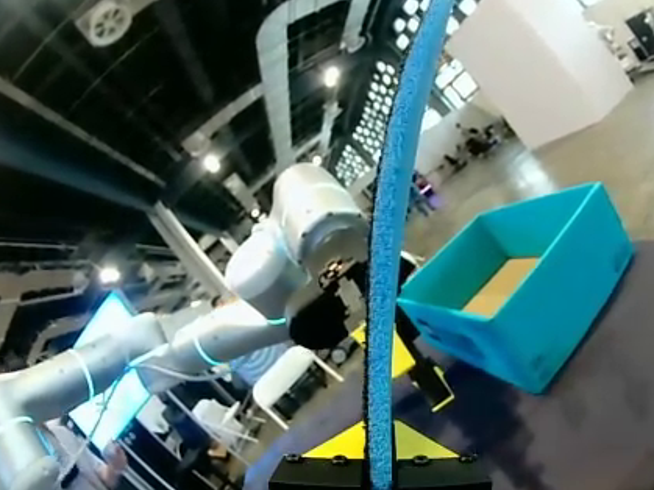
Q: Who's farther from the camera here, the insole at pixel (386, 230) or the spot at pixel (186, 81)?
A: The spot at pixel (186, 81)
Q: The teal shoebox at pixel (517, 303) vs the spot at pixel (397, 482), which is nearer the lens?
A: The spot at pixel (397, 482)
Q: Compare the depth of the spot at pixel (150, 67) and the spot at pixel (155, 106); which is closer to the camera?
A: The spot at pixel (150, 67)
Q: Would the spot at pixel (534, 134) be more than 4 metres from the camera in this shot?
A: Yes
